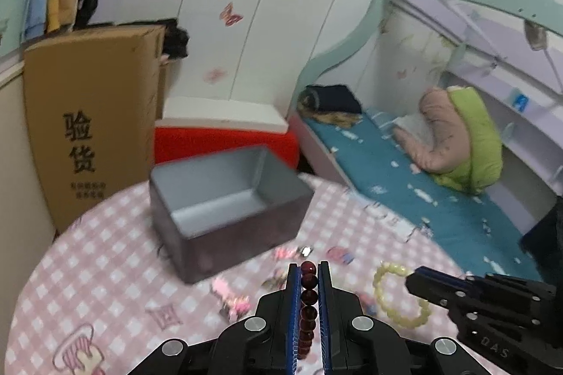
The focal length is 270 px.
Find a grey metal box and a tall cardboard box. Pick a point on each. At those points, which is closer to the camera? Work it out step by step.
Grey metal box: pixel (224, 207), depth ≈ 30.3 cm
Tall cardboard box: pixel (105, 103), depth ≈ 55.2 cm
Depths: 30.3 < 55.2
Closer to the camera: grey metal box
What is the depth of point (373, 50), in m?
1.472
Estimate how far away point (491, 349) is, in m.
0.105
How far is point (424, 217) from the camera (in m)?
1.026
